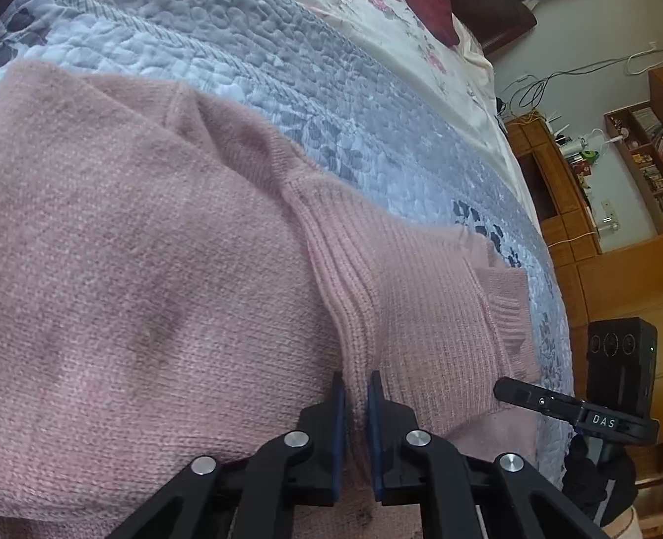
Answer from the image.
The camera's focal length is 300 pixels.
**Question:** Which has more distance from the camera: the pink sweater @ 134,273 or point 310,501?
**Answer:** The pink sweater @ 134,273.

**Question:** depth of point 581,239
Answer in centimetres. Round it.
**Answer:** 131 cm.

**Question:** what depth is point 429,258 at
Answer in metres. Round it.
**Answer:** 0.20 m.

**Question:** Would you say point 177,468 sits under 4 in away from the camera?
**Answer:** Yes.

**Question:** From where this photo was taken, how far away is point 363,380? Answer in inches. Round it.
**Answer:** 5 in.

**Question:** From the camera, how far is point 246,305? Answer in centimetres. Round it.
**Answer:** 11 cm.

